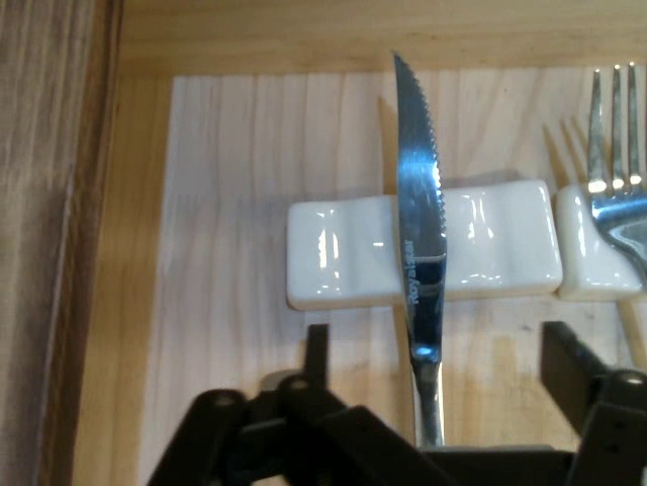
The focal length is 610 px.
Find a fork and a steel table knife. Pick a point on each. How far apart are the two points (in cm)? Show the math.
Fork: at (619, 197), depth ≈ 22.8 cm
Steel table knife: at (421, 212), depth ≈ 23.5 cm
Offset in the image plane ≈ 7.2 cm
Depth offset = 23.5 - 22.8 = 0.7 cm
Distance = sqrt(offset in the image plane^2 + depth offset^2) = sqrt(7.2^2 + 0.7^2) = 7.2 cm
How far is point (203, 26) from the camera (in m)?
0.25
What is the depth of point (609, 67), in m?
0.27
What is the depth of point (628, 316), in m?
0.24
